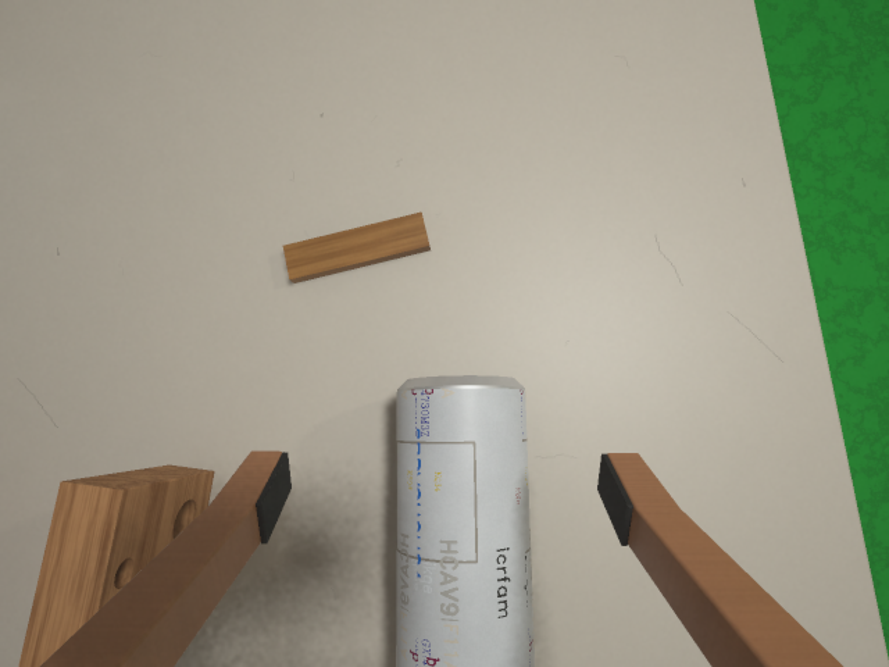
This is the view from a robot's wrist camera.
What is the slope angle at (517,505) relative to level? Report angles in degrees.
53 degrees
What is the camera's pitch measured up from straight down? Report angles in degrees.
9 degrees
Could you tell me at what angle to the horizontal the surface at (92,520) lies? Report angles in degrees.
0 degrees
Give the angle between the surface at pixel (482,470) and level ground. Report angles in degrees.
17 degrees
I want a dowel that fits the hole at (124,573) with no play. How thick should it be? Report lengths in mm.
10 mm
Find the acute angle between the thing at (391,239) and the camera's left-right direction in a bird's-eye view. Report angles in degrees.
13 degrees
